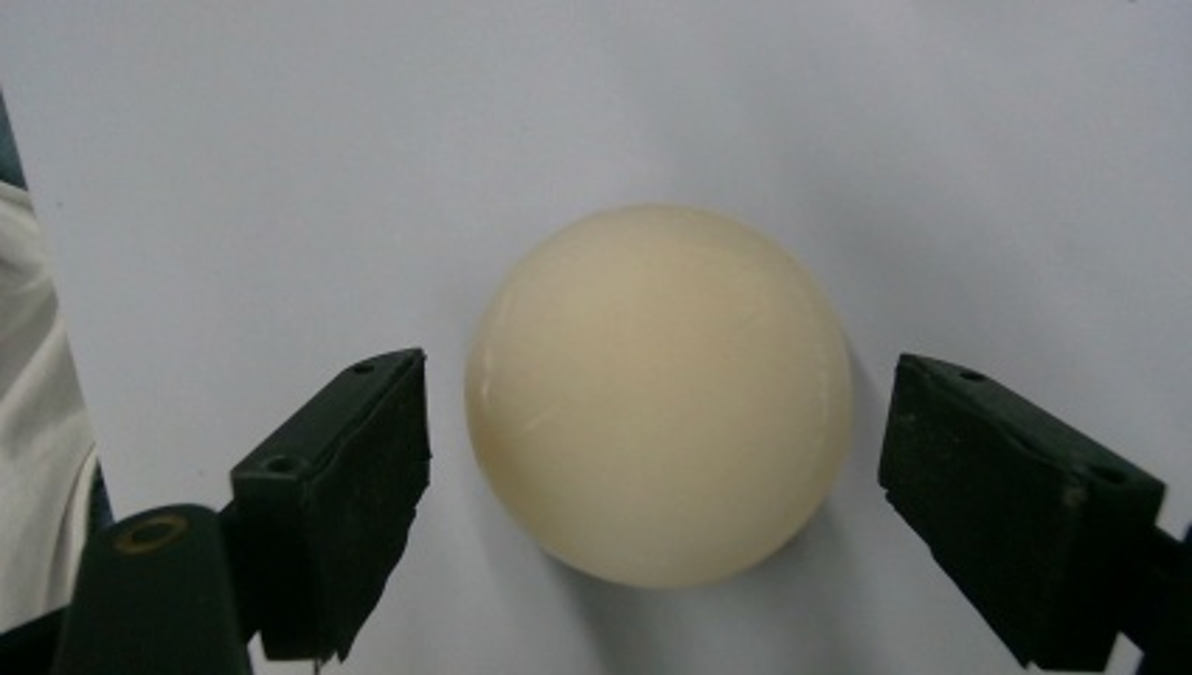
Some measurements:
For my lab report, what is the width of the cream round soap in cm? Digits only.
6.4

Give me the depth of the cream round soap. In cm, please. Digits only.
10.0

